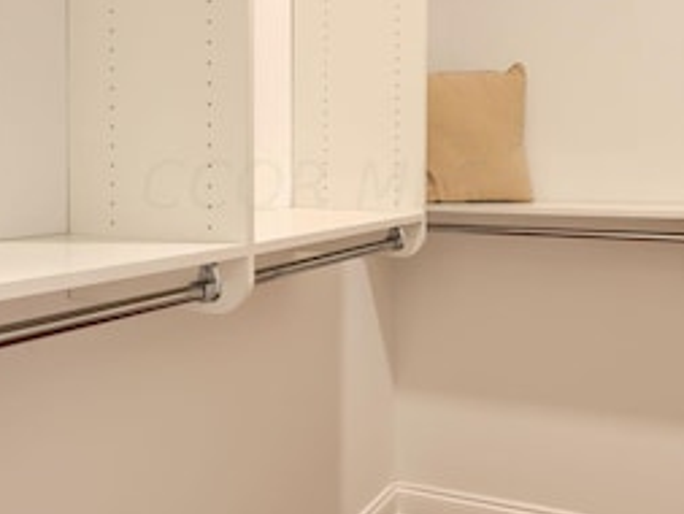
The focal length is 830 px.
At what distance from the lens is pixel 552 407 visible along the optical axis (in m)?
2.57

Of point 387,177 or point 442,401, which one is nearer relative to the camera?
point 387,177

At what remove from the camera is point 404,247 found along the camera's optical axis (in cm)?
203

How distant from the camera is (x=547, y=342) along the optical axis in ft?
8.35

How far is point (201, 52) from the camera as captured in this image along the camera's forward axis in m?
1.22

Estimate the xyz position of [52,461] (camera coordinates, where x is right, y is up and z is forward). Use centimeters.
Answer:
(-47, -33, 136)

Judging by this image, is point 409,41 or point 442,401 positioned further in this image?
point 442,401

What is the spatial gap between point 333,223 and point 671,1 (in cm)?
131

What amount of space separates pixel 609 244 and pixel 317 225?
121cm

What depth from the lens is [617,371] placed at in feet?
8.12

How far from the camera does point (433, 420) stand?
2.72 m

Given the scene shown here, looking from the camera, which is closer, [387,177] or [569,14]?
[387,177]

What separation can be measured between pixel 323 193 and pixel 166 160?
749 mm

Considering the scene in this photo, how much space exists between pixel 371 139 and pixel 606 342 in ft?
3.36

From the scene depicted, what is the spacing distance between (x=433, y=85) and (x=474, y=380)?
0.93 m

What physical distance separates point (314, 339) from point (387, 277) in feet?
1.74

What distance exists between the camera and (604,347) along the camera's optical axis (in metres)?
2.48

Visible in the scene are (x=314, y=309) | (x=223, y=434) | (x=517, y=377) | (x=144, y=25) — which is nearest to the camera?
(x=144, y=25)

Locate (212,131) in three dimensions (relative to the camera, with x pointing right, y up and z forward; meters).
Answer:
(-0.20, 0.19, 1.23)

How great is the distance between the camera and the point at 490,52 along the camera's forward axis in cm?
249

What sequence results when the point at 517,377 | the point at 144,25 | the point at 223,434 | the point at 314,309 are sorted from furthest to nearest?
the point at 517,377
the point at 314,309
the point at 223,434
the point at 144,25

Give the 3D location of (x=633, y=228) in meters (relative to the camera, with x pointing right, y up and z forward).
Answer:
(0.83, 0.09, 2.40)

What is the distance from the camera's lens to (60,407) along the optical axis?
1368mm
